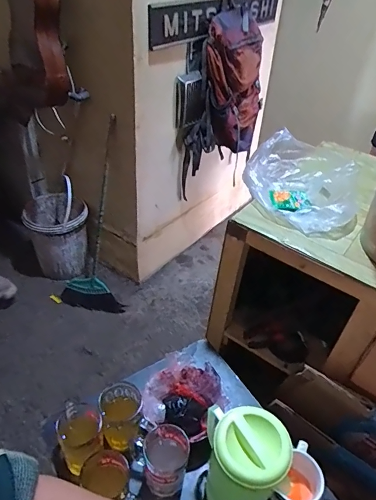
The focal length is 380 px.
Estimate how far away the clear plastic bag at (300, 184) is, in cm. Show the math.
Edge pixels: (243, 170), (356, 223)
Real size ≈ 27.0 cm
Size in the image = √((356 − 243)² + (223 − 170)²) = 125 px
Distance = focal length × real size ÷ size in the image = 380 × 27.0 ÷ 125 = 82.1 cm
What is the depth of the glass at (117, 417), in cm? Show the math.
Edge pixels: (122, 381), (122, 452)
Real size ≈ 12.7 cm
Size in the image = 452 − 381 = 71 px
Distance = focal length × real size ÷ size in the image = 380 × 12.7 ÷ 71 = 68.0 cm
